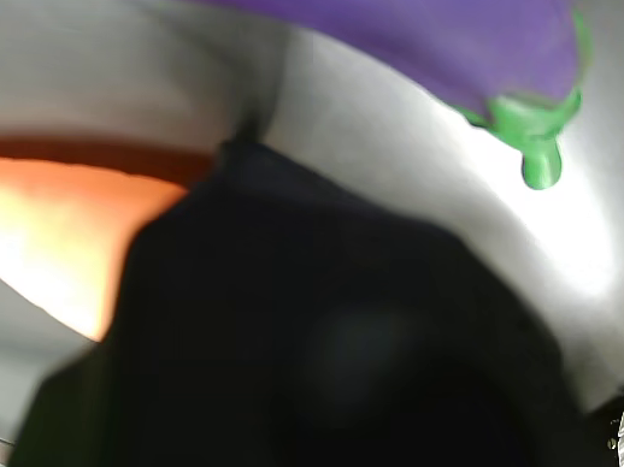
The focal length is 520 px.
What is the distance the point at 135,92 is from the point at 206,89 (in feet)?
0.053

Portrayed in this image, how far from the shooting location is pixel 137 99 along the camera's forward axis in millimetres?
108

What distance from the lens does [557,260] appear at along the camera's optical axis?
0.562 ft

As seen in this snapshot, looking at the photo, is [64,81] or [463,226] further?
[463,226]

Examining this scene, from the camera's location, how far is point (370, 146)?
124mm

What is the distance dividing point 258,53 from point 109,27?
0.105 ft

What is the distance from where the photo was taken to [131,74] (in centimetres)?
10.3

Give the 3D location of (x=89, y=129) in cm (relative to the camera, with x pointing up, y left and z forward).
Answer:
(2.5, 5.2, 11.2)

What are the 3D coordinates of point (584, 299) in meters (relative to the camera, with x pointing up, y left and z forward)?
(-0.028, -0.118, 0.198)

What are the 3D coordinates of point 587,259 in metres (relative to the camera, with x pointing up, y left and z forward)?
(-0.009, -0.104, 0.173)

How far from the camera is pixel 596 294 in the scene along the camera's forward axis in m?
0.197

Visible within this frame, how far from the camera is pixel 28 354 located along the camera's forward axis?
0.210 metres

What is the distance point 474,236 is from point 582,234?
0.143ft

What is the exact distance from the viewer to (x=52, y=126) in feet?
0.364

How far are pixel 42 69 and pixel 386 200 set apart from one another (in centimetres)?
9.4

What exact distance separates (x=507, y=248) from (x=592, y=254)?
0.041 metres

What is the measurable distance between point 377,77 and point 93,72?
0.062 metres

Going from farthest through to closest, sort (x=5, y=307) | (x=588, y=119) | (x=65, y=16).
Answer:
(x=5, y=307), (x=588, y=119), (x=65, y=16)

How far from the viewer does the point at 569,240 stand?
16.2 centimetres

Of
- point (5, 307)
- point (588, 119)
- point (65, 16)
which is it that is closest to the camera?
point (65, 16)

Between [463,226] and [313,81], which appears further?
[463,226]

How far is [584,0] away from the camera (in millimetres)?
91
